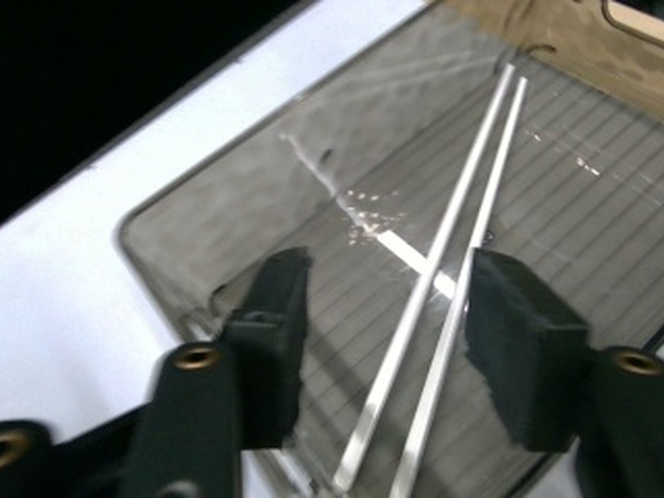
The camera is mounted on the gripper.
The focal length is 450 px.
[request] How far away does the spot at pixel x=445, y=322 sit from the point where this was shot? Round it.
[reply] 21 centimeters
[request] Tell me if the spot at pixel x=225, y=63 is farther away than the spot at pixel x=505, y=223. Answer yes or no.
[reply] yes
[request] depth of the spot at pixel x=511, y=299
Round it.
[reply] 8 centimeters
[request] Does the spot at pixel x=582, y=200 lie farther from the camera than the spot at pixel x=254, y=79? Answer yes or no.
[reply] no
